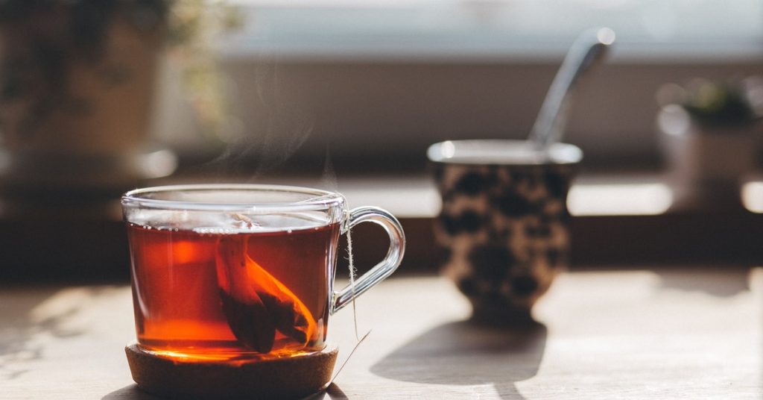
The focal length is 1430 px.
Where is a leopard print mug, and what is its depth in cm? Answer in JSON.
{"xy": [502, 221], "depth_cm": 75.2}
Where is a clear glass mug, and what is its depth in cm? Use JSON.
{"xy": [243, 267], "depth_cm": 57.8}
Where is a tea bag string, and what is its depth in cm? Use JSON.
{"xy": [354, 310], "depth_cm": 61.3}
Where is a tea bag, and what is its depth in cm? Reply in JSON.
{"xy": [257, 299], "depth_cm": 57.8}
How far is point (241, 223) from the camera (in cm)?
58.7
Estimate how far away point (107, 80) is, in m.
0.947
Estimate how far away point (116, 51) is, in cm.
94.5
